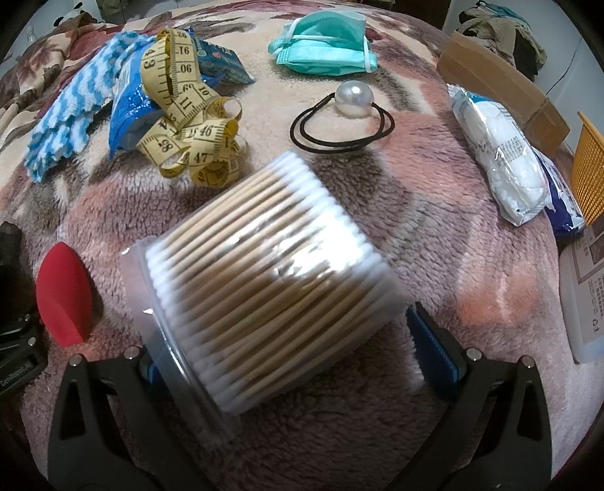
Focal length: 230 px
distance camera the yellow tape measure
0.070 m
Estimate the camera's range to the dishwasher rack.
not in the image
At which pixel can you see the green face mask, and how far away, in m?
(325,42), 0.123 m
